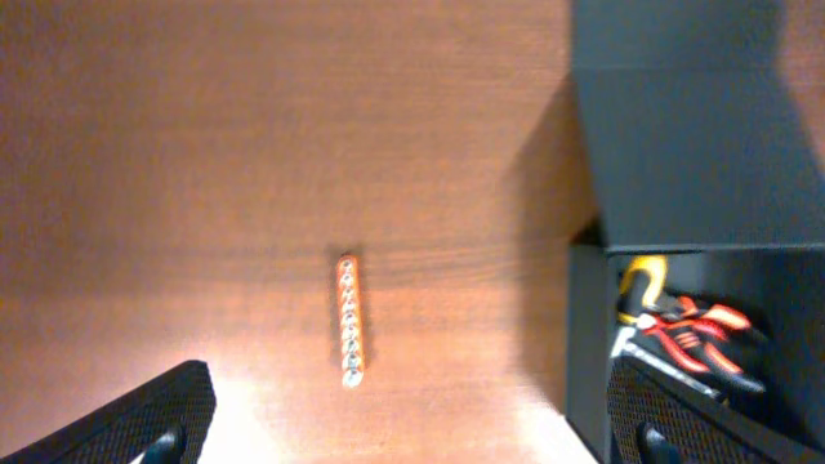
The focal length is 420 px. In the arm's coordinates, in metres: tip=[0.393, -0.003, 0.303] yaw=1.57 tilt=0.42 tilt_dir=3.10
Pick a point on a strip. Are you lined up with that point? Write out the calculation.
Strip: pixel (348, 320)
Going straight down, the gripper lands at: (407, 256)
Offset right in the picture ≈ -0.057 m
Offset up in the picture ≈ -0.061 m
Picture right, in the arm's axes = (cos(yaw), sin(yaw)) = (cos(1.57), sin(1.57)) = (0.001, 1.000)
Picture up, in the arm's axes = (-sin(yaw), cos(yaw)) = (-1.000, 0.001)
Move = offset right × picture right + offset up × picture up = -0.057 × (0.001, 1.000) + (-0.061) × (-1.000, 0.001) = (0.061, -0.057) m
New position = tip + move = (0.393, -0.003) + (0.061, -0.057) = (0.454, -0.060) m
Distance to move = √(0.061² + (-0.057)²) = 0.083 m
Lined up (within 0.02 m)? 0.083 ≥ 0.02, so no
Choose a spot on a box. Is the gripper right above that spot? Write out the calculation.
Box: pixel (698, 142)
Going straight down, the gripper lands at: (407, 256)
Offset right in the picture ≈ 0.254 m
Offset up in the picture ≈ 0.105 m
Picture right, in the arm's axes = (cos(yaw), sin(yaw)) = (cos(1.57), sin(1.57)) = (0.001, 1.000)
Picture up, in the arm's axes = (-sin(yaw), cos(yaw)) = (-1.000, 0.001)
Move = offset right × picture right + offset up × picture up = 0.254 × (0.001, 1.000) + 0.105 × (-1.000, 0.001) = (-0.105, 0.254) m
New position = tip + move = (0.393, -0.003) + (-0.105, 0.254) = (0.288, 0.251) m
Distance to move = √((-0.105)² + 0.254²) = 0.275 m
Lined up (within 0.02 m)? 0.275 ≥ 0.02, so no
